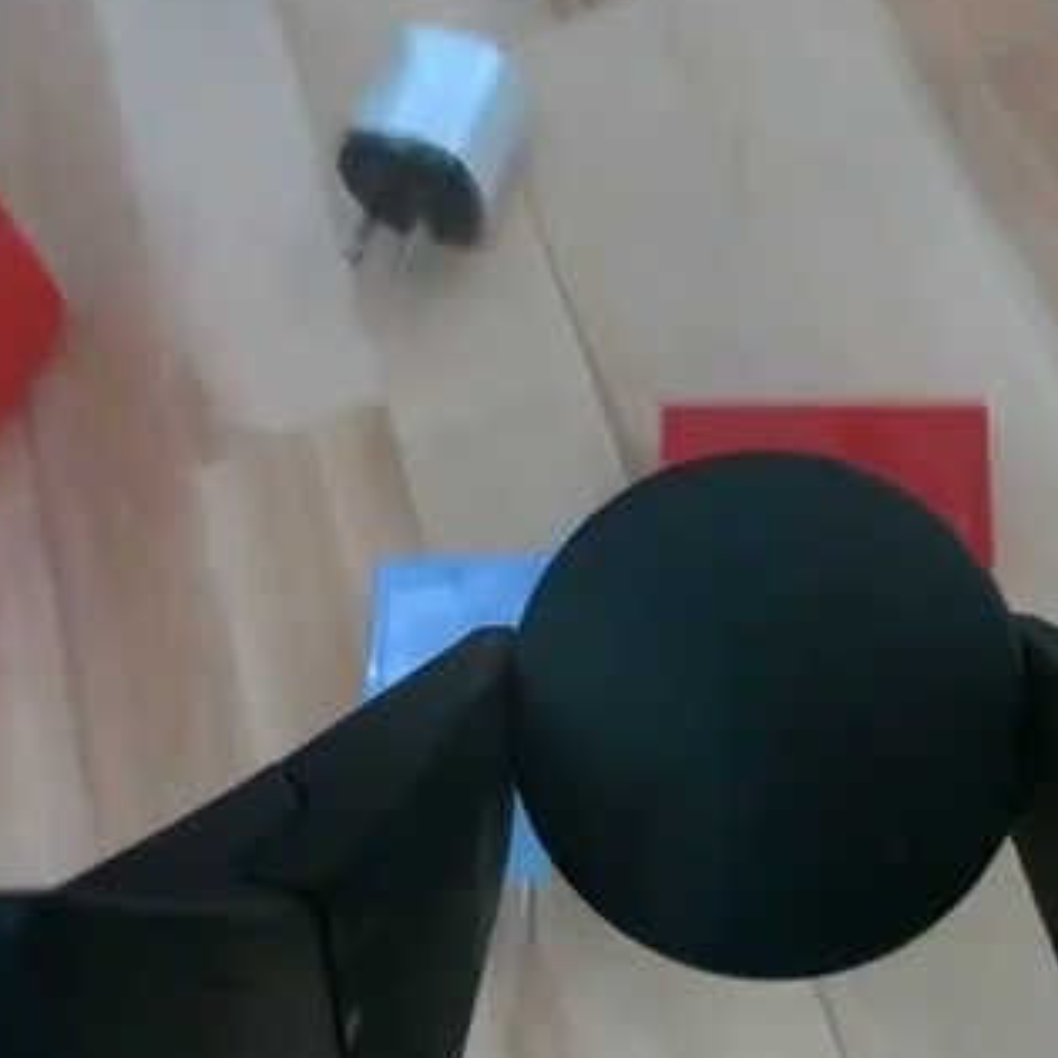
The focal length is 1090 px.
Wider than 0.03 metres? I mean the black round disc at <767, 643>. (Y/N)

Y

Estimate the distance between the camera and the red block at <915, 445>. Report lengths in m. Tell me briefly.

Roughly 0.204 metres.

